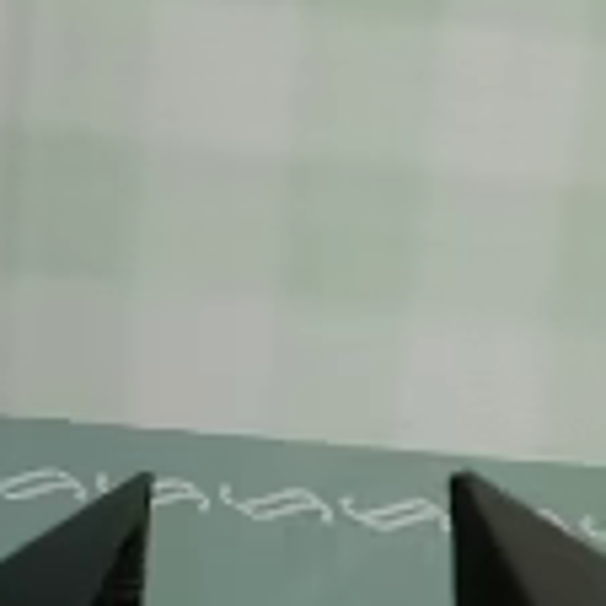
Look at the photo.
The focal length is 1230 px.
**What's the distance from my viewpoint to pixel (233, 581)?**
Roughly 37.1 cm.

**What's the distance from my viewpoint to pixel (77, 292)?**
Roughly 35.1 cm.

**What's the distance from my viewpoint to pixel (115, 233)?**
Roughly 34.8 cm.

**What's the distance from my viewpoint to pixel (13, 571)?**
Roughly 15.3 cm.

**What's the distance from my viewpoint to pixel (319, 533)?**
Roughly 37.1 cm.

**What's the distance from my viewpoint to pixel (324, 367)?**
Roughly 35.9 cm.

